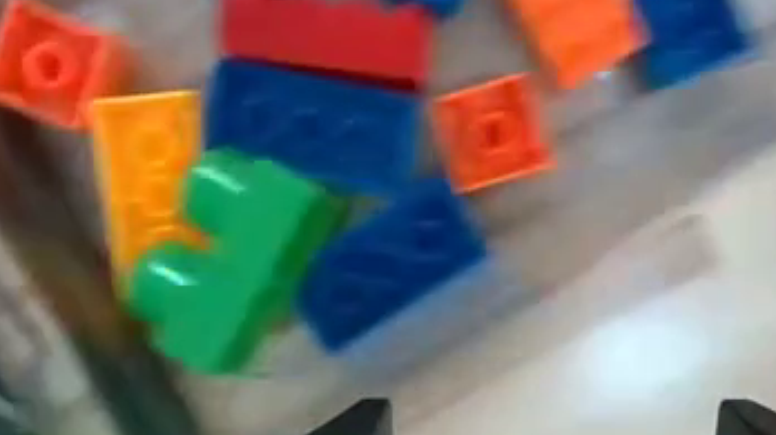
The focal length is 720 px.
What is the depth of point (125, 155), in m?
0.229
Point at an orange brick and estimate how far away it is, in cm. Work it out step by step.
Location: (489, 114)
Edge pixels: (442, 147), (541, 119)
Span in pixels = sqrt((541 - 442)**2 + (147 - 119)**2) = 103 px
True span ~ 3.4 cm
Distance = focal length * true span / span in pixels = 720 * 3.4 / 103 = 23.8 cm
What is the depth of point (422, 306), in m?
0.272
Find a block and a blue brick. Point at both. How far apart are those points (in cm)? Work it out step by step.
Block: pixel (56, 63), depth ~ 22.9 cm
Blue brick: pixel (413, 246), depth ~ 24.2 cm
Offset in the image plane ~ 12.7 cm
Depth offset = 24.2 - 22.9 = 1.3 cm
Distance = sqrt(offset in the image plane**2 + depth offset**2) = sqrt(12.7**2 + 1.3**2) = 12.8 cm
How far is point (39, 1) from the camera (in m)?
0.247
